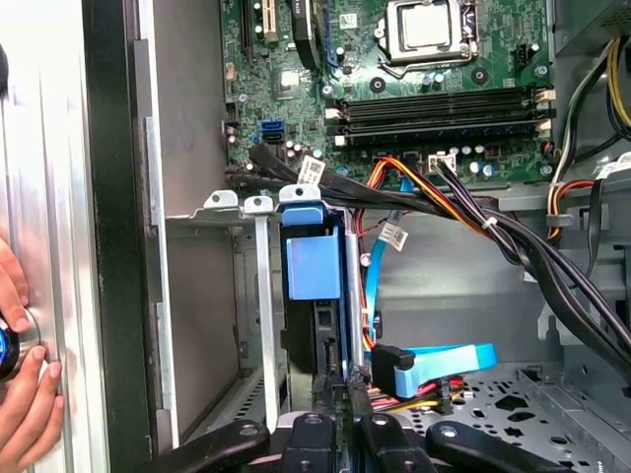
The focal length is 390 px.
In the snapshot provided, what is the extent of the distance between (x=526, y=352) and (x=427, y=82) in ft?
0.726

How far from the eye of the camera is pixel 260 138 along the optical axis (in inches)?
11.98

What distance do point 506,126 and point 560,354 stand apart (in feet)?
0.593

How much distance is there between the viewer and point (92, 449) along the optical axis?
1.143ft

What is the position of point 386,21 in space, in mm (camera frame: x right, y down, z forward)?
(53, -165, 290)

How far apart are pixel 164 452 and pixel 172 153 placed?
0.488 ft

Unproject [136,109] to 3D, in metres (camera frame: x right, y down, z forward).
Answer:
(-0.072, -0.053, 0.156)

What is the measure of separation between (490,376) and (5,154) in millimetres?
459

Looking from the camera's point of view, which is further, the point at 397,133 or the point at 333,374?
the point at 397,133

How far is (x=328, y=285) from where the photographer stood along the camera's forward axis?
0.532 ft

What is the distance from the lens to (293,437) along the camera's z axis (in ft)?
0.335

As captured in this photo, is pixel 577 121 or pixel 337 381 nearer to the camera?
pixel 337 381

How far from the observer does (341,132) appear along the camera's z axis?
11.22 inches

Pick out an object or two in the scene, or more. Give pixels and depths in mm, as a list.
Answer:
- grey metal drive cage (229, 296): 306 mm

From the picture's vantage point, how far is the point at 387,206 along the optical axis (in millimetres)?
244

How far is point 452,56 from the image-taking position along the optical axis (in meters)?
0.285

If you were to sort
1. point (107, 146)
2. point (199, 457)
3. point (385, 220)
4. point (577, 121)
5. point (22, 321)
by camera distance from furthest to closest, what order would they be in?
point (22, 321) → point (577, 121) → point (385, 220) → point (107, 146) → point (199, 457)

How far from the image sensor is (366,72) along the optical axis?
29.5 centimetres
